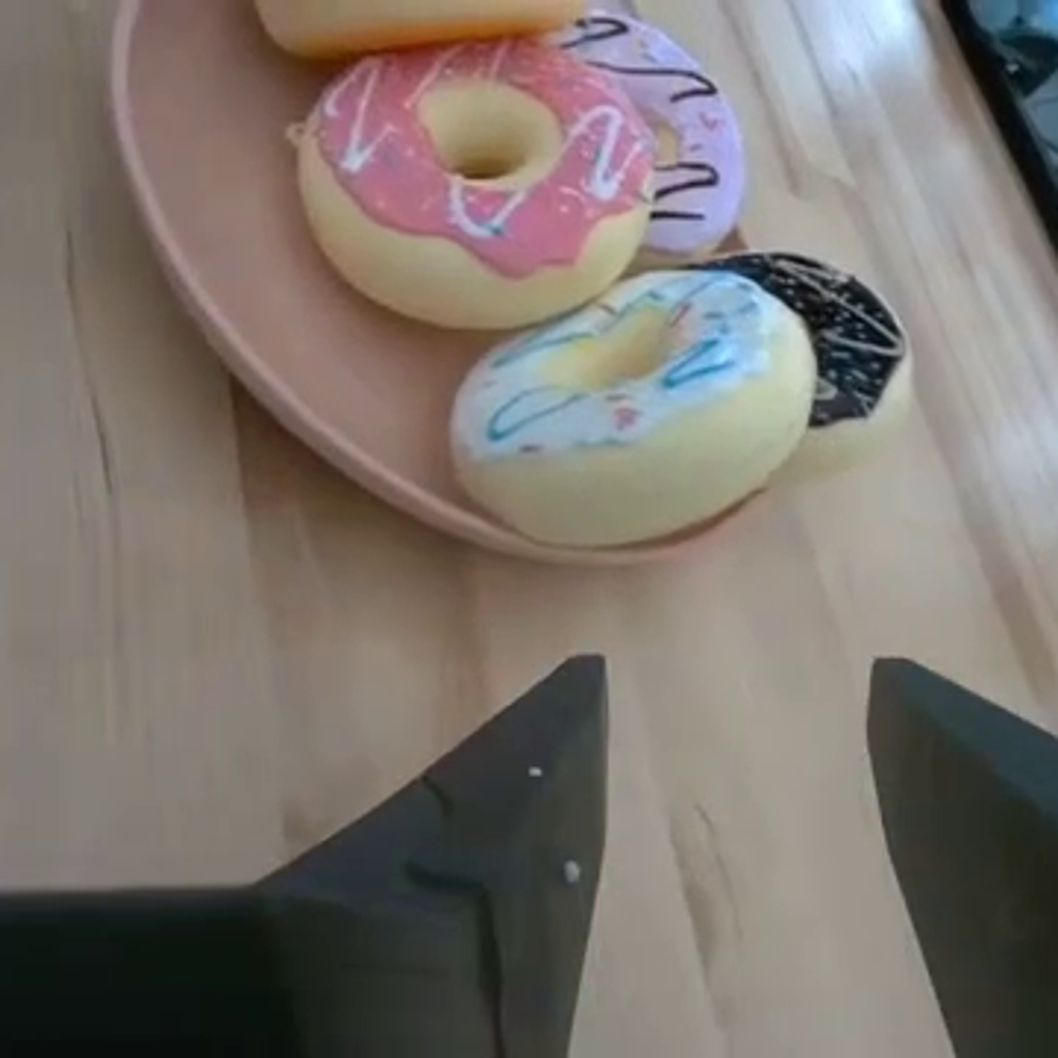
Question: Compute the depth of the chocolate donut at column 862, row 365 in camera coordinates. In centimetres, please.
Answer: 26.0cm

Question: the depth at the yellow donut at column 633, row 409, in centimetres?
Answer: 18.6cm

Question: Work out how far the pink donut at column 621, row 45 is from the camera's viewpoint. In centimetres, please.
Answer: 27.7cm

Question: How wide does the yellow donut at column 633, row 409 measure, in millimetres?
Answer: 79mm

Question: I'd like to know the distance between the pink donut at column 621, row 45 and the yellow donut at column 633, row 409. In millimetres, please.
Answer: 149mm

